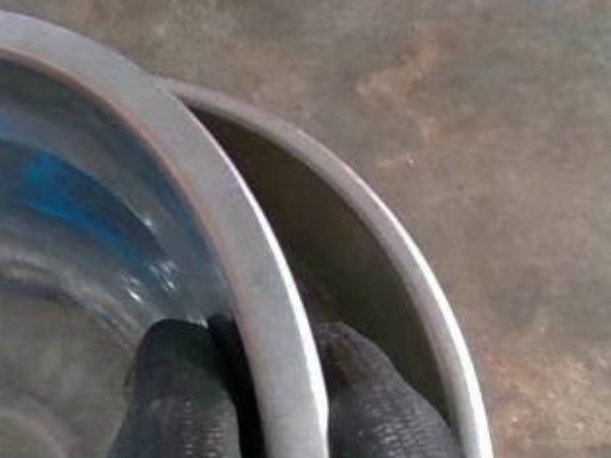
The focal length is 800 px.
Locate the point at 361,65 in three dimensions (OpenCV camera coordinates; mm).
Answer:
(12, -38, 193)

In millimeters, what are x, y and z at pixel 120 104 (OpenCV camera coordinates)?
(-23, -15, 98)

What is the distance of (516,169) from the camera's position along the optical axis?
0.556ft

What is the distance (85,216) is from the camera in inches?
5.08

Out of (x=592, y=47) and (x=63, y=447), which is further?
(x=592, y=47)

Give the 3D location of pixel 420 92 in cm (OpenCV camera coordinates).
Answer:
(2.5, -3.0, 18.5)

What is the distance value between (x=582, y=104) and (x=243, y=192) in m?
0.111

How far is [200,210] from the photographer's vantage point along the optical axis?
8.7cm

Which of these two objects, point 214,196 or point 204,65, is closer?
point 214,196

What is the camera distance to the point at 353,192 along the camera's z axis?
0.489ft

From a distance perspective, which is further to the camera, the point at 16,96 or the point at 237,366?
the point at 16,96

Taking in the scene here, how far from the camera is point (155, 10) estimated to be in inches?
8.63

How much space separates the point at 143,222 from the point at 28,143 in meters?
0.026

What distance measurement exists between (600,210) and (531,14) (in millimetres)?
54

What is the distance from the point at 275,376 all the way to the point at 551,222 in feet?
0.332

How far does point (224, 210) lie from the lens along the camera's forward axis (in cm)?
8.6

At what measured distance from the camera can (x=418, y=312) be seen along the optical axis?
14.3 centimetres

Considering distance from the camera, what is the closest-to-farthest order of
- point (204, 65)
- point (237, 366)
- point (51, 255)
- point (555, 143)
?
point (237, 366), point (51, 255), point (555, 143), point (204, 65)

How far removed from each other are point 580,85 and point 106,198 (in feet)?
0.350

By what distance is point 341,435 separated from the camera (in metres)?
0.071

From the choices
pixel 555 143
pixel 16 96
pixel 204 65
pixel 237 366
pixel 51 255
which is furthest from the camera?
pixel 204 65

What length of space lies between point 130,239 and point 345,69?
8.8 centimetres

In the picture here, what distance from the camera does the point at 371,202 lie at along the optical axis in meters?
0.149
